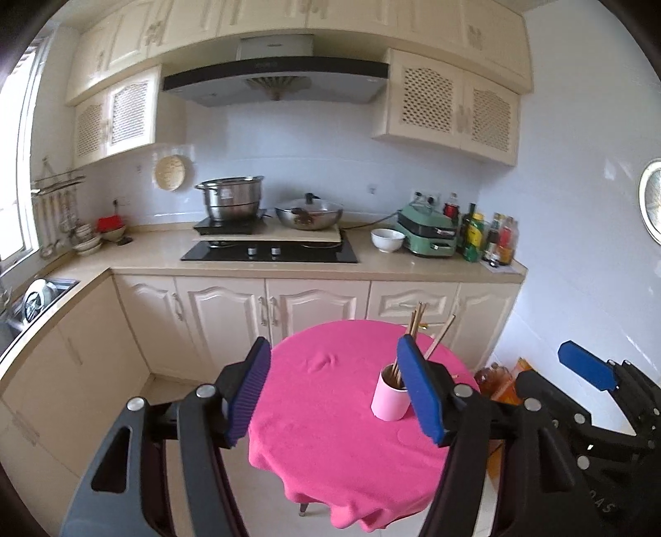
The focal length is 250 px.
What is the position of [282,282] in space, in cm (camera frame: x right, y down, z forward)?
(-18.9, 2.6, 96.4)

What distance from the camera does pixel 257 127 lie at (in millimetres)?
1175

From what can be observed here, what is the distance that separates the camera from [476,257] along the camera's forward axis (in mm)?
1124

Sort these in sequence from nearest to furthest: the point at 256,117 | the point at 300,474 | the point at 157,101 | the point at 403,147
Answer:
the point at 300,474 → the point at 157,101 → the point at 256,117 → the point at 403,147

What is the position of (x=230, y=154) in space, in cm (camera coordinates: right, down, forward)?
(-57.0, -68.0, 122.9)

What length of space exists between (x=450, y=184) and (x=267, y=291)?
1227mm

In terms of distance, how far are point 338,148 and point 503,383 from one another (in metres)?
1.543

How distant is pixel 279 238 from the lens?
1.025 metres

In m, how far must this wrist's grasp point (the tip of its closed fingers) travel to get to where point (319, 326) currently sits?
0.661

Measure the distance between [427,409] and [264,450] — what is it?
461 millimetres

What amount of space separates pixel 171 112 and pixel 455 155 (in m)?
1.644

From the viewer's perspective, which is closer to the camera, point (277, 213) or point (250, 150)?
point (277, 213)

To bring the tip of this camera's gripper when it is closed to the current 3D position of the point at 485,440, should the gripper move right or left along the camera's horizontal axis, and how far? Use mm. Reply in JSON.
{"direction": "right", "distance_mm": 46}

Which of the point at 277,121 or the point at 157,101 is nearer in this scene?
the point at 157,101

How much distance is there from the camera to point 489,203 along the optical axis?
1.289 m

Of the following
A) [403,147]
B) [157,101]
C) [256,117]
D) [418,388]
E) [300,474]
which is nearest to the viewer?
[418,388]

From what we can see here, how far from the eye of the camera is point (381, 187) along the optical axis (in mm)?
1371

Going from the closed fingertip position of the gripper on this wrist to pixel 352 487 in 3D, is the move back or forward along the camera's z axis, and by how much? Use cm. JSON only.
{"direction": "forward", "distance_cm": 20.1}

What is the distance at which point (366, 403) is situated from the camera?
1.704ft

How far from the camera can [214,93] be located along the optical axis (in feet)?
2.861

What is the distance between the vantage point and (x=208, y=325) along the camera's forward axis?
1.041 metres

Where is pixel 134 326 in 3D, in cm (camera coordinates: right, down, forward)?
(-104.9, 26.9, 103.3)

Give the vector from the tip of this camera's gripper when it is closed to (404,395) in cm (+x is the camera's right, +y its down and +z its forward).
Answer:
(13.8, 19.5, 30.4)

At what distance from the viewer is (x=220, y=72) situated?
0.638 metres

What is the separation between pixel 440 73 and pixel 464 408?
131.2cm

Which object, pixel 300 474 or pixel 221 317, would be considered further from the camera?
pixel 221 317

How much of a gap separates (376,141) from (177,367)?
1680mm
